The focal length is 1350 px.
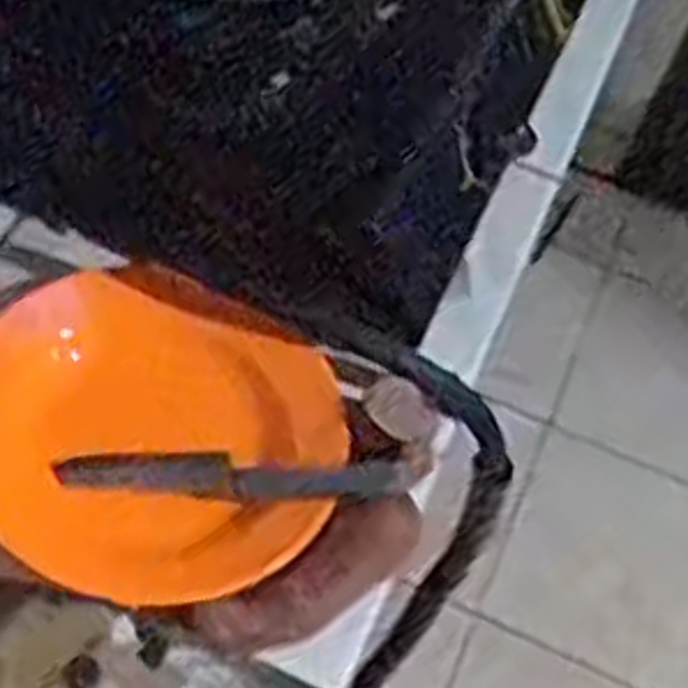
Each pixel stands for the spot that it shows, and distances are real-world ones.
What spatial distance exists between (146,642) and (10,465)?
0.158 m

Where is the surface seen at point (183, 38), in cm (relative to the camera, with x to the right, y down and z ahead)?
(-9.1, -17.4, 75.8)

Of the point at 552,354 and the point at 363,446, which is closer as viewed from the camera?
the point at 363,446

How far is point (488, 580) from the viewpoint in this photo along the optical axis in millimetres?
1785

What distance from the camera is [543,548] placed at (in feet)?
5.919

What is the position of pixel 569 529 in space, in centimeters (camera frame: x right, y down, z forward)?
(29.1, 24.3, 182.4)

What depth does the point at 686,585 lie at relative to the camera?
1.792 m

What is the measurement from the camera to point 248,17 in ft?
2.516

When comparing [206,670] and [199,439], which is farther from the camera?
[199,439]

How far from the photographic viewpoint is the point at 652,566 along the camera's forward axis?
1.803m

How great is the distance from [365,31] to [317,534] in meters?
0.303

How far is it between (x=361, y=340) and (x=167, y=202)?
0.469 feet

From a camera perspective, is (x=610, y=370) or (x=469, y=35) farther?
(x=610, y=370)

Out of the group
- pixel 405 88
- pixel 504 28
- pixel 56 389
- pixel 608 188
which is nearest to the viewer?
pixel 56 389

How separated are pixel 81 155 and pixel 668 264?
1140mm

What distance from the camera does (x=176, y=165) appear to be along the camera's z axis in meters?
0.792

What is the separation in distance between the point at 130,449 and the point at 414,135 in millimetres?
251

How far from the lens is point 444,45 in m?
0.843

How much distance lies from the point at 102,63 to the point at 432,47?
0.204 metres

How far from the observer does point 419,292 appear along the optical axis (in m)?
0.791

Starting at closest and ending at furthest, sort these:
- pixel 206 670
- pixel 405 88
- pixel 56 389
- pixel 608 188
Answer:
1. pixel 206 670
2. pixel 56 389
3. pixel 405 88
4. pixel 608 188

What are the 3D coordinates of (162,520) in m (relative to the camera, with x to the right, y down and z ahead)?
(-0.100, 0.098, 0.742)

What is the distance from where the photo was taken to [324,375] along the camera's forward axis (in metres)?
0.772
